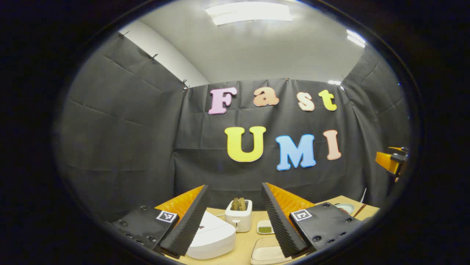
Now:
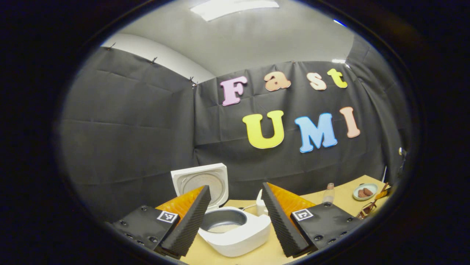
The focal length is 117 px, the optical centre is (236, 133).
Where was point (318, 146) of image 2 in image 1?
[295, 165]
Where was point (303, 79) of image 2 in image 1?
[293, 98]
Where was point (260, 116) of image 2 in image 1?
[242, 130]
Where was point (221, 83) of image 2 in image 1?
[212, 91]
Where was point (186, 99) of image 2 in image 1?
[175, 101]
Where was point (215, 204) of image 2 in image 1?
hidden
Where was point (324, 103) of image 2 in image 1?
[308, 125]
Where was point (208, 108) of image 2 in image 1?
[194, 114]
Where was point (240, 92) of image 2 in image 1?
[227, 102]
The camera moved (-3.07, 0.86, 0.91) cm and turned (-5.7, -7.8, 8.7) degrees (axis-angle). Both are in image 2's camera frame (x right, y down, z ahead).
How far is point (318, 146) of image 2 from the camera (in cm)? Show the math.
Same point in image 1: (295, 165)
Lens distortion: too large to triangulate
Depth ≈ 76.1 cm
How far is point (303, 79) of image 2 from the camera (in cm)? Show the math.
Same point in image 1: (293, 98)
Lens distortion: too large to triangulate
Depth ≈ 90.7 cm
